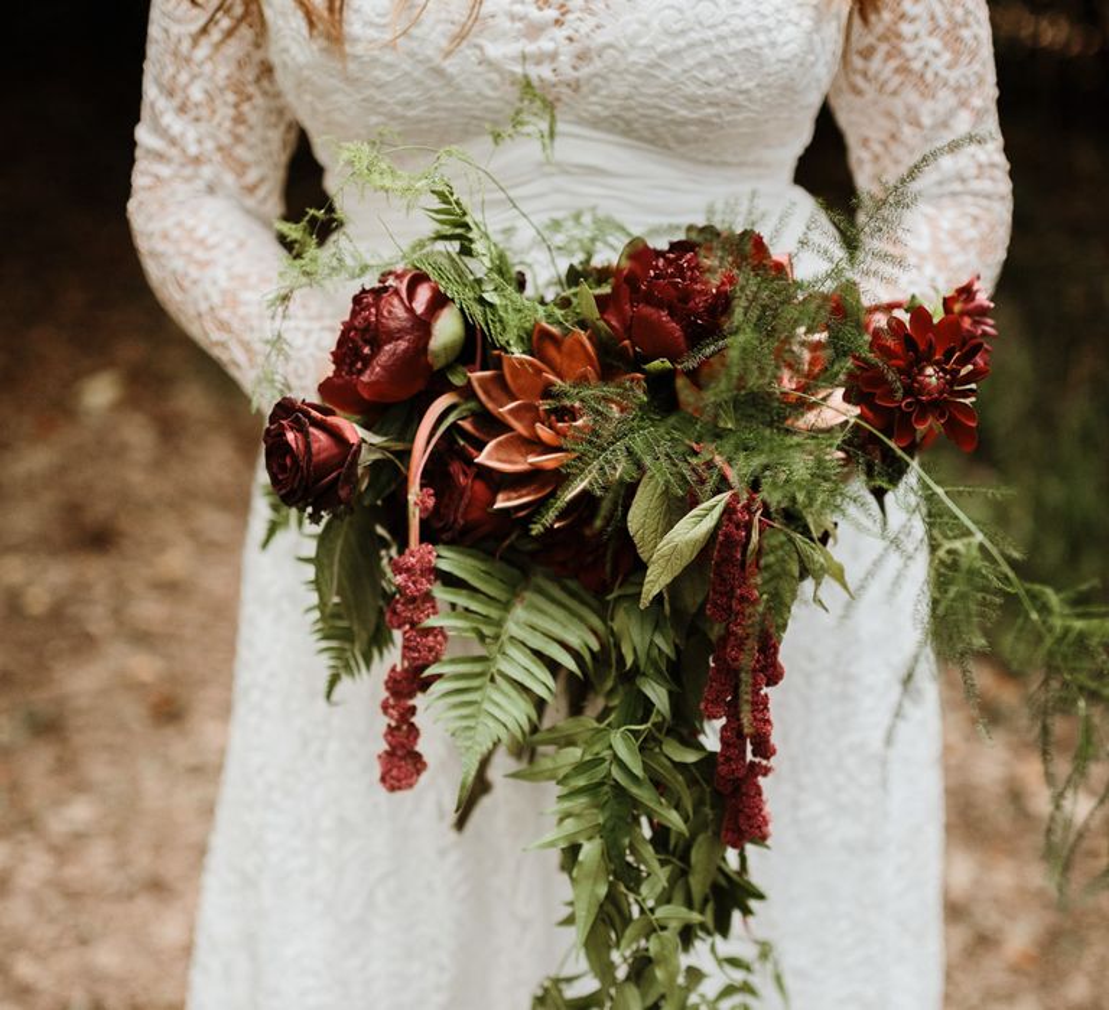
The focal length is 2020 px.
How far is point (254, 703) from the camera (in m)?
1.649
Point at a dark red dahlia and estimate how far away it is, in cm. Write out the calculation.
Position in the image: (920, 381)
Edge pixels: (878, 430), (963, 329)
Span in pixels = √((963 - 878)² + (430 - 329)²) = 132 px
Physical span ≈ 8.1 cm
Depth = focal length × physical span / span in pixels = 2020 × 8.1 / 132 = 124.0 cm
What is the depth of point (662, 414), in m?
1.236
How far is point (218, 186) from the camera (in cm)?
154.1
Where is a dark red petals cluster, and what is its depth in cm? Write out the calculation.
Position in the image: (741, 675)
Edge pixels: (735, 494), (744, 843)
Span in pixels = √((744 - 735)² + (843 - 494)²) = 349 px
Physical span ≈ 20.7 cm
Depth = focal length × physical span / span in pixels = 2020 × 20.7 / 349 = 119.8 cm
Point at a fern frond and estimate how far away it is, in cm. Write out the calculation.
Position in the image: (506, 651)
Edge pixels: (459, 807), (526, 573)
Span in pixels = √((526 - 459)² + (807 - 573)²) = 243 px
Physical span ≈ 15.0 cm
Depth = focal length × physical span / span in pixels = 2020 × 15.0 / 243 = 124.7 cm
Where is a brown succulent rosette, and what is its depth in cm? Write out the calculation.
Position in the image: (532, 414)
Edge pixels: (501, 508), (558, 332)
Span in pixels = √((558 - 501)² + (508 - 332)²) = 185 px
Physical span ≈ 11.3 cm
Depth = focal length × physical span / span in pixels = 2020 × 11.3 / 185 = 123.4 cm
